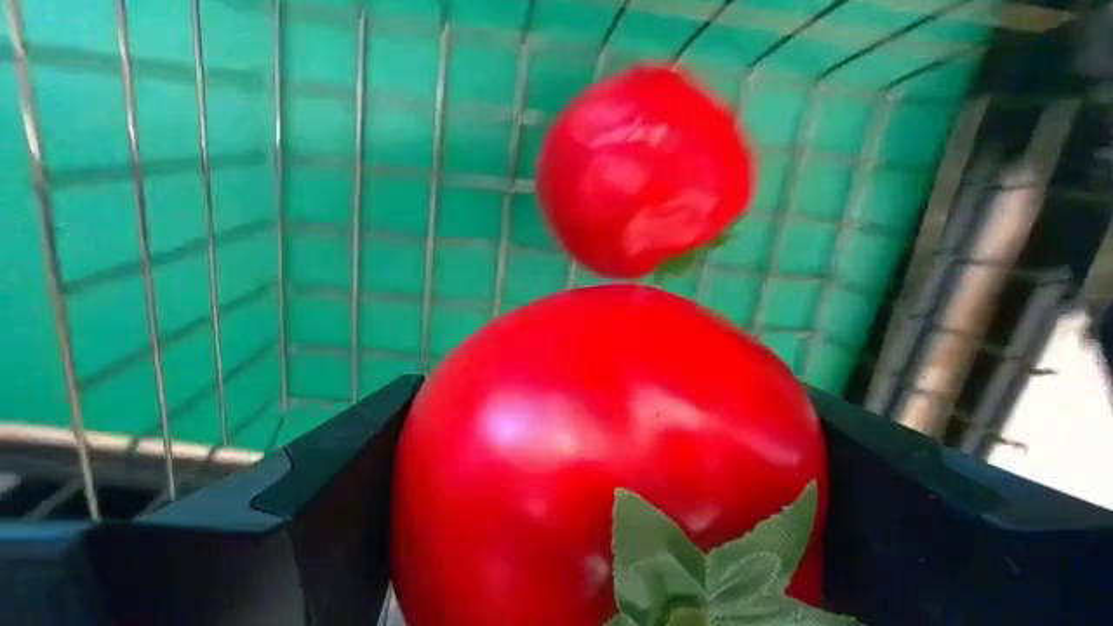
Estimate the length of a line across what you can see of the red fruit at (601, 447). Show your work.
Physical span ≈ 6.2 cm
Opposite edges: (392, 539), (784, 368)
Span in pixels = √((784 - 392)² + (539 - 368)²) = 428 px
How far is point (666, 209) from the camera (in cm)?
17.4
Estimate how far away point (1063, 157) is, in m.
0.234
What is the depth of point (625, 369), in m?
0.074
